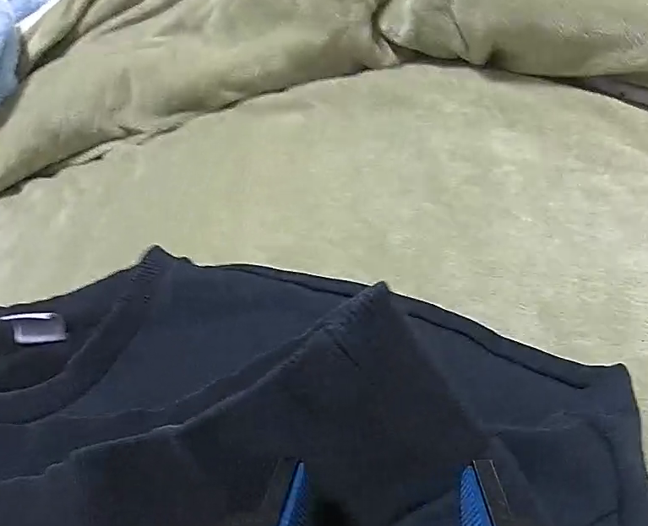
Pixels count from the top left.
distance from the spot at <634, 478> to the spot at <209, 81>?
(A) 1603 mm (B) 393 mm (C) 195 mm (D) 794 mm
B

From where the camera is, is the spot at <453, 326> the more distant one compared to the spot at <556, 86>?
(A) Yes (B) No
B

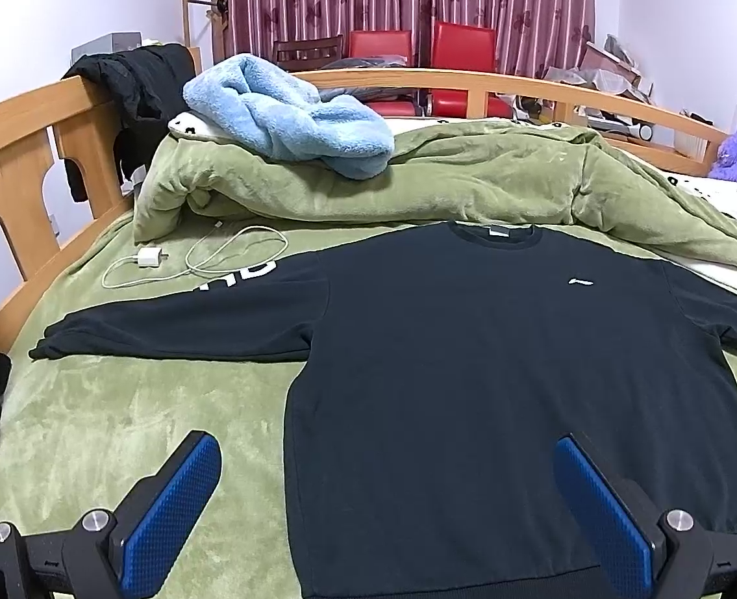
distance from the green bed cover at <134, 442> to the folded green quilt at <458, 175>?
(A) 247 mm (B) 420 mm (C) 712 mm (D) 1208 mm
C

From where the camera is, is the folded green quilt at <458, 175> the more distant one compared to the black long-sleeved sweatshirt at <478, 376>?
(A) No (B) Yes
B

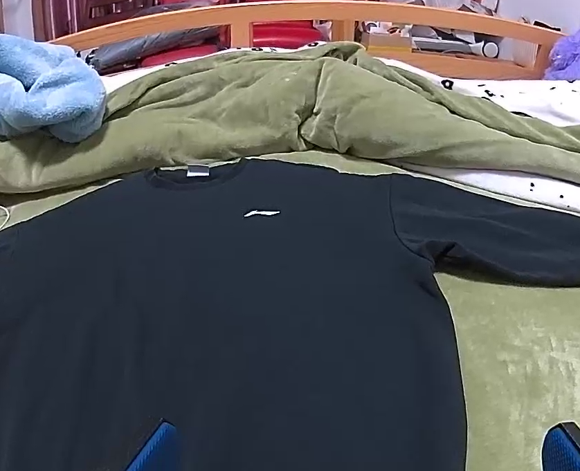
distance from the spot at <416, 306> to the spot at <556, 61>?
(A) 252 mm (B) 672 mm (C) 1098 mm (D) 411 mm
C

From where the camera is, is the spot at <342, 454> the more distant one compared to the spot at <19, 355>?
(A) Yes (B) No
B

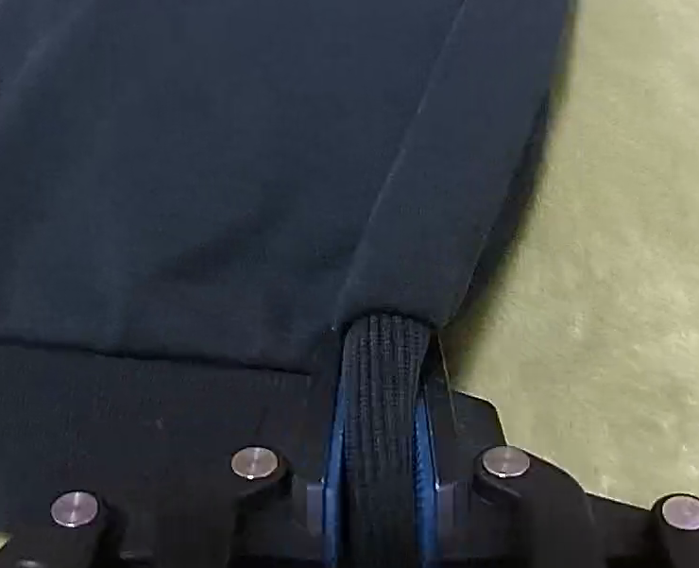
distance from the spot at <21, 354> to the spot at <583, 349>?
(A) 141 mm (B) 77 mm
A

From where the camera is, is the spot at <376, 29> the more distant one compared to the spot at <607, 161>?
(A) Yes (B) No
A

